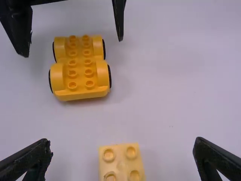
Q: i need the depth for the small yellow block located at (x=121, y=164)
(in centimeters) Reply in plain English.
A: In camera coordinates, the small yellow block located at (x=121, y=164) has a depth of 10.5 cm.
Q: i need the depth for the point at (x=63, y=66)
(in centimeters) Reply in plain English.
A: In camera coordinates, the point at (x=63, y=66) has a depth of 14.6 cm.
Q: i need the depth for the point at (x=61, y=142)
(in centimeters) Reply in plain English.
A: In camera coordinates, the point at (x=61, y=142) has a depth of 13.3 cm.
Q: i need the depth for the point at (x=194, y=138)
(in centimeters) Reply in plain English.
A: In camera coordinates, the point at (x=194, y=138) has a depth of 14.7 cm.
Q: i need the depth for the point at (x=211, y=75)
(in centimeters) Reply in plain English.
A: In camera coordinates, the point at (x=211, y=75) has a depth of 20.6 cm.
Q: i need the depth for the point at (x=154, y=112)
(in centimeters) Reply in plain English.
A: In camera coordinates, the point at (x=154, y=112) has a depth of 16.1 cm.
